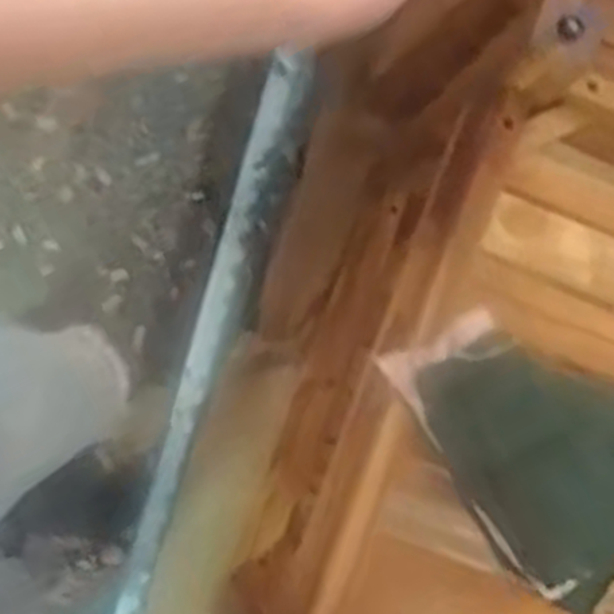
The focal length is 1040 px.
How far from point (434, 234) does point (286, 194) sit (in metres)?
0.409

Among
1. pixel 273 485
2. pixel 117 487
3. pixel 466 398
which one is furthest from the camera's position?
pixel 117 487

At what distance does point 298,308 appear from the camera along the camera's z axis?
1077mm

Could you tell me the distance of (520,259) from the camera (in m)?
0.755

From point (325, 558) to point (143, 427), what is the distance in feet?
2.409

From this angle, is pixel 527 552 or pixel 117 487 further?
pixel 117 487

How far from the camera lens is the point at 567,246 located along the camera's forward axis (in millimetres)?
761

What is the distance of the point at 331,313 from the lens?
3.442 ft

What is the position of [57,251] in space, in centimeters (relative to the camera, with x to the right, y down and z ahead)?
(-34.2, -7.6, 142.4)

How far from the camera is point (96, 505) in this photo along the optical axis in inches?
54.30

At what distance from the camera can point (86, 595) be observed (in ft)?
4.363

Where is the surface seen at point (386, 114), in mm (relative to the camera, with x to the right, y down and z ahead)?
(83, -202, 1093)

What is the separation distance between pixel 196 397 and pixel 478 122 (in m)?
0.461

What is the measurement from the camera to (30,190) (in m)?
1.417

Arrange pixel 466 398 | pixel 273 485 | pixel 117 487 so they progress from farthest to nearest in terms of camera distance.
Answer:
pixel 117 487 > pixel 273 485 > pixel 466 398

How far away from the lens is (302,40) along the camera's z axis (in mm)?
531

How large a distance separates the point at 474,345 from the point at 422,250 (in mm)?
90

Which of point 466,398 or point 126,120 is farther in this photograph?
point 126,120

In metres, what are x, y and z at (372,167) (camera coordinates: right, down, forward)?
(0.068, -0.145, 1.078)

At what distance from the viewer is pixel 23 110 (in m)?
1.404

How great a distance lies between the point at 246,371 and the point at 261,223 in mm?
174

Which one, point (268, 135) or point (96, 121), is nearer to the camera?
point (268, 135)

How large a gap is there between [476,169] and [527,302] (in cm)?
11.1
